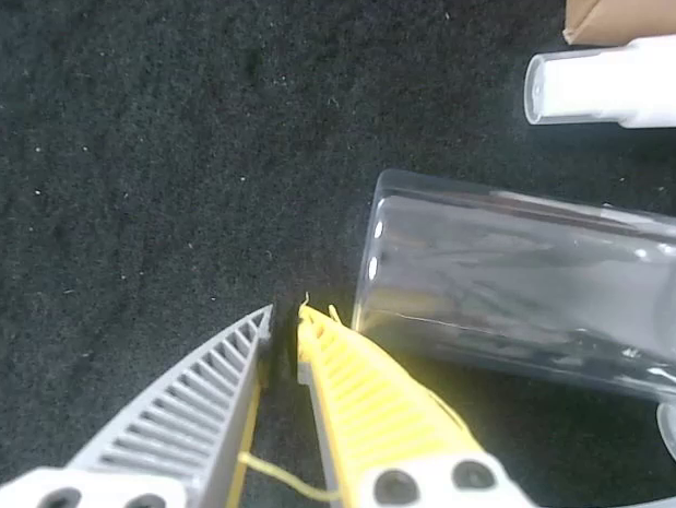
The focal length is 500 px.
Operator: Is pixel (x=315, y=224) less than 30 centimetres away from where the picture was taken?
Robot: yep
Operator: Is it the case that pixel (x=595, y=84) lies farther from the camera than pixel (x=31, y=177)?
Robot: nope
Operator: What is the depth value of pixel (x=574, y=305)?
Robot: 12.3 centimetres
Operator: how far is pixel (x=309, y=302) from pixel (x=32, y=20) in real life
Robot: 12.7 centimetres
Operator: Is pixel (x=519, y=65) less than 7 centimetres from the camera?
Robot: nope
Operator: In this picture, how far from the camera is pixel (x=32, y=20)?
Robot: 15.6 centimetres
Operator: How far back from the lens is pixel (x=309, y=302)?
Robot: 14.2 centimetres
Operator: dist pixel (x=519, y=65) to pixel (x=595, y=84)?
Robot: 2.5 centimetres
